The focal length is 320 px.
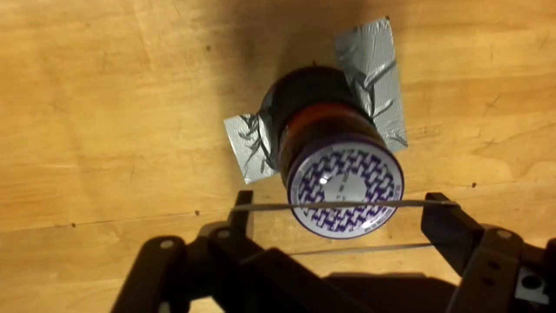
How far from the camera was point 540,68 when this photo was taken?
288 mm

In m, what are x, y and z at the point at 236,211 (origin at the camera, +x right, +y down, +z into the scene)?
(-0.018, 0.022, 0.134)

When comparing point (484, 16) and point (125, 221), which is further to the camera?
point (125, 221)

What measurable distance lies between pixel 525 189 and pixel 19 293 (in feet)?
1.89

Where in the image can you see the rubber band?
[343, 204]

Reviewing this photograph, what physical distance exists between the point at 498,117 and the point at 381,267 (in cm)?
20.4

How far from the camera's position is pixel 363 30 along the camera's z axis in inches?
10.67

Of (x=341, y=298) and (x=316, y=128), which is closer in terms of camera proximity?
(x=341, y=298)

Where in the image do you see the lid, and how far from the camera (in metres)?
[347, 173], 0.171 metres

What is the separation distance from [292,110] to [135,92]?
0.15m

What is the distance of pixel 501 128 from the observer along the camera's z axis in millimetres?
310

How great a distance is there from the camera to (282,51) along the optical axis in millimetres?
276

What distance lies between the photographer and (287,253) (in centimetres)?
36.4

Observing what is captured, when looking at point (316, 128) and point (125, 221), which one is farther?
point (125, 221)

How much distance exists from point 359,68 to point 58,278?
0.40m

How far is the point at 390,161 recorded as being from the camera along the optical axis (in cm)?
17.0

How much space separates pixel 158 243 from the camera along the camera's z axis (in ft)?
0.35

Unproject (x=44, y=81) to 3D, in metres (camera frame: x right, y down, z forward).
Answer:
(-0.208, -0.068, 0.282)

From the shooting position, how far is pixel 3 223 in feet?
1.10
